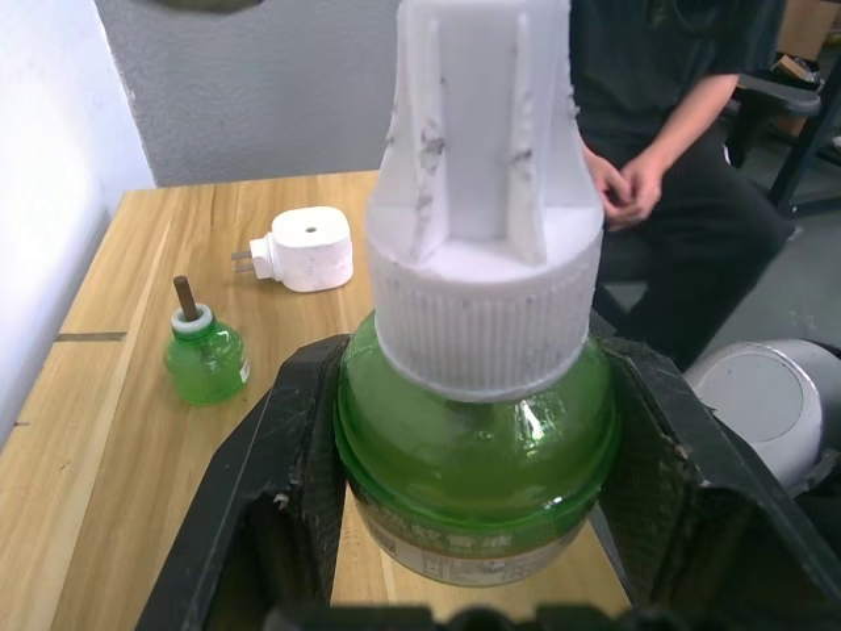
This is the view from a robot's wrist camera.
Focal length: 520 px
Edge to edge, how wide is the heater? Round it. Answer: About 6 centimeters.
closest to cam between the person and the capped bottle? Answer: The capped bottle.
